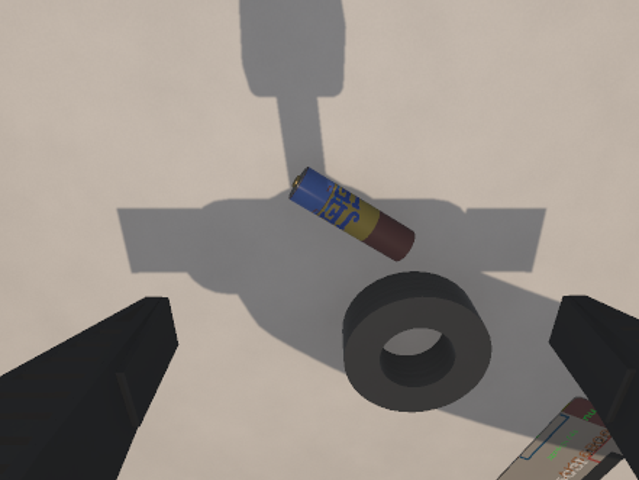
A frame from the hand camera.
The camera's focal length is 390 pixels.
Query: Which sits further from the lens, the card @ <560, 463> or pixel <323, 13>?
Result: card @ <560, 463>
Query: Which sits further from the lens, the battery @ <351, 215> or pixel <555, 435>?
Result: pixel <555, 435>
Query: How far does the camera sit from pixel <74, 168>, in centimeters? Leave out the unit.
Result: 15.2
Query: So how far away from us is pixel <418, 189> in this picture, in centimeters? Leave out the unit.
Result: 15.2
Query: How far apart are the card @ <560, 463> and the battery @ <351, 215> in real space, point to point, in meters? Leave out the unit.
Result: 0.198
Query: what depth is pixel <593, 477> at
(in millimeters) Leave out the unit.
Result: 228
